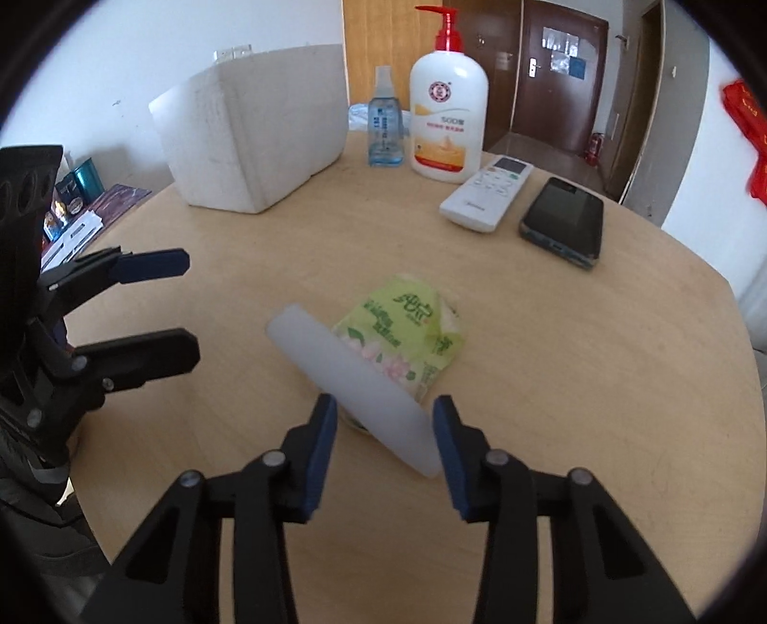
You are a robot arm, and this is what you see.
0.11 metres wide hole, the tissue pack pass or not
Yes.
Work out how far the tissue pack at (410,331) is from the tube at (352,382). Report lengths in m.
0.035 metres.
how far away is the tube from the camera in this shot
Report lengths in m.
0.121 metres.
